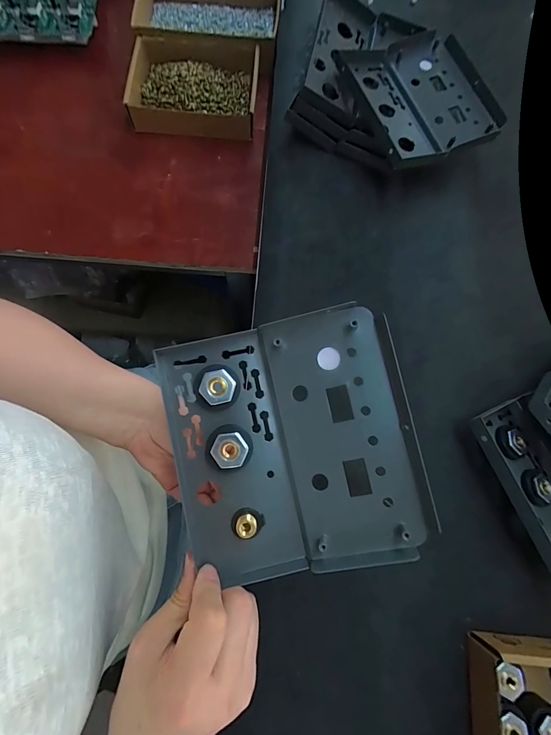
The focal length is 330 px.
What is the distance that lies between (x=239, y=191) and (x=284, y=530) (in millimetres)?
429

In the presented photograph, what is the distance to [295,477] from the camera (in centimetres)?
21.8

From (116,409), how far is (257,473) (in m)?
0.13

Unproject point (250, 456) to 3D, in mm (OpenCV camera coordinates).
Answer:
(-17, 61, 223)

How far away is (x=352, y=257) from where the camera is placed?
0.37m

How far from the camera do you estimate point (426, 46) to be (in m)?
0.41

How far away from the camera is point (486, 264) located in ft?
1.23

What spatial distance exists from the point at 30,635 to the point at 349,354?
23.1 centimetres

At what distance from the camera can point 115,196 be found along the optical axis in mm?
449

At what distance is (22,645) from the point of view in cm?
16.1

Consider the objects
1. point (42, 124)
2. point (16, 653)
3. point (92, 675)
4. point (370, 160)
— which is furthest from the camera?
point (42, 124)

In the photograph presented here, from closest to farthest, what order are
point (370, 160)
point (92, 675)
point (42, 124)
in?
point (92, 675) → point (370, 160) → point (42, 124)

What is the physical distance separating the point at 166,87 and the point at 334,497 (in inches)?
22.25

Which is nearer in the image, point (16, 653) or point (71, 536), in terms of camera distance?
point (16, 653)

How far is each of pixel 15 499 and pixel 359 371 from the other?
0.681 ft

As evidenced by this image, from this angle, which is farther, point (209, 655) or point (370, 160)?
point (370, 160)

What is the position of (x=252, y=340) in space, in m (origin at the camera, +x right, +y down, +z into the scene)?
(-0.016, -0.020, 0.234)

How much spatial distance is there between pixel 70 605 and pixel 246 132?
55.4cm

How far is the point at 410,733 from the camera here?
24.8 centimetres

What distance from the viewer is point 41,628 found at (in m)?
0.17

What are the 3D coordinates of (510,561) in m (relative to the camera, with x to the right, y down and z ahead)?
(0.216, 0.179, 0.300)

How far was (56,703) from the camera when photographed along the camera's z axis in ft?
0.54

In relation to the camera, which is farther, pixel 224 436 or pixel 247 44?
pixel 247 44
